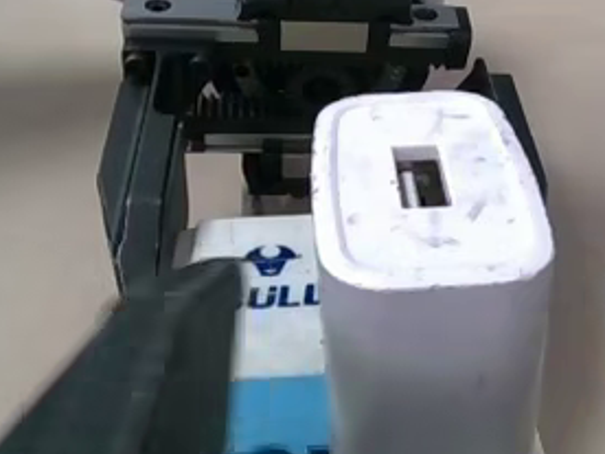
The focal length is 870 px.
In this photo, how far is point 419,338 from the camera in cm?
8.8

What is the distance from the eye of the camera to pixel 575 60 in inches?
11.84

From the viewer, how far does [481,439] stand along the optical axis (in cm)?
9.6

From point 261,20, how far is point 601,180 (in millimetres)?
114

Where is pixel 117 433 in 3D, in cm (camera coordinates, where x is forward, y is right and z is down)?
(6.9, -1.4, 1.6)

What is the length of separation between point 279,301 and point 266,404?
0.02 meters

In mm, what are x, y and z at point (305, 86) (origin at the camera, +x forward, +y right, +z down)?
(189, 1, -31)

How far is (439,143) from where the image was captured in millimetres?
105

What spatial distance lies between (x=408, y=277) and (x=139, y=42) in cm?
11.2

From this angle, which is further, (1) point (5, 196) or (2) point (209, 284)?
(1) point (5, 196)

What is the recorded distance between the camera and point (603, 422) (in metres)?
0.16

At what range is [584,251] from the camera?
21.1 centimetres

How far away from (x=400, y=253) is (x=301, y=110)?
4.27 inches

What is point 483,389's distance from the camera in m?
0.09

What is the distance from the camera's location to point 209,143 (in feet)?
0.64

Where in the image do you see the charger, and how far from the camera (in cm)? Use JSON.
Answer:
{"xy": [430, 341], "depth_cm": 8.8}

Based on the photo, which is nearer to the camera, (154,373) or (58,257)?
(154,373)

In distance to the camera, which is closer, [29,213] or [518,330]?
[518,330]
